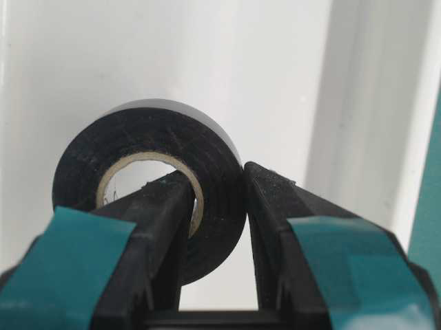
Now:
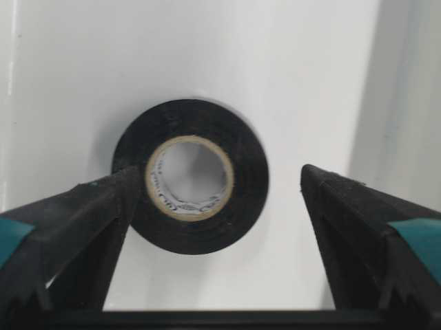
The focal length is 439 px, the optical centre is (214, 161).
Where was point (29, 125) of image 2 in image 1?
[20, 127]
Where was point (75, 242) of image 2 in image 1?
on the gripper
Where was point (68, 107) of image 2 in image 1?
[54, 110]
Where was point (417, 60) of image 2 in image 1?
[365, 56]
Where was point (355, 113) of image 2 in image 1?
[313, 106]
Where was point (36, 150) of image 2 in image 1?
[27, 149]
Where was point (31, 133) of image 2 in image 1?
[21, 134]
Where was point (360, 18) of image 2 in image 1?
[313, 21]
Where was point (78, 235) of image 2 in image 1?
on the gripper
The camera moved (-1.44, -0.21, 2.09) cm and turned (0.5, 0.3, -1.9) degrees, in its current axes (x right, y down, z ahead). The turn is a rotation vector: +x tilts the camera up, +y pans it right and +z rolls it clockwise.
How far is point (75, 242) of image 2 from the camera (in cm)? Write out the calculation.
Same point in image 1: it moves with the camera, so can't triangulate
Estimated depth ~ 11.2 cm
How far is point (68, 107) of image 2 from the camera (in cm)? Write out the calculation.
Same point in image 1: (54, 110)
Lens distortion: small
Without the rotation = (54, 110) rotated by (-0.5, -0.3, 1.9) degrees = (53, 108)
Parallax in x = 53 - 68 = -15 px
Pixels from centre = 53 - 214 = -161 px
Depth = (focal length * move right - pixels from centre * move ahead) / parallax = (439 * (-1.44) - (-161) * 2.09) / (-15) = (-632.16 - (-336.49)) / (-15) = -295.67 / (-15) = 19.7 cm
